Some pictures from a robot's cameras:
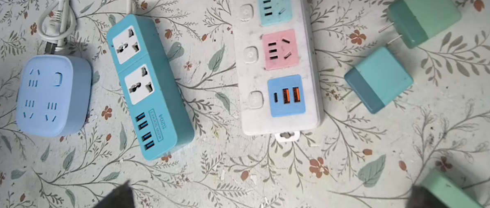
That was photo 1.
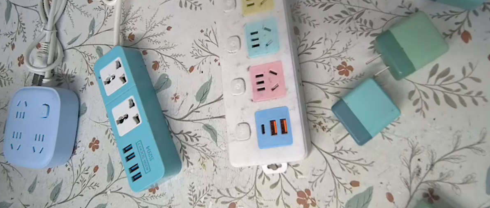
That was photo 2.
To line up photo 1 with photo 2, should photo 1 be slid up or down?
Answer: Down.
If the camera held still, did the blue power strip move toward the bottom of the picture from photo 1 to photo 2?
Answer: Yes.
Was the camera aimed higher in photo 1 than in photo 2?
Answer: No.
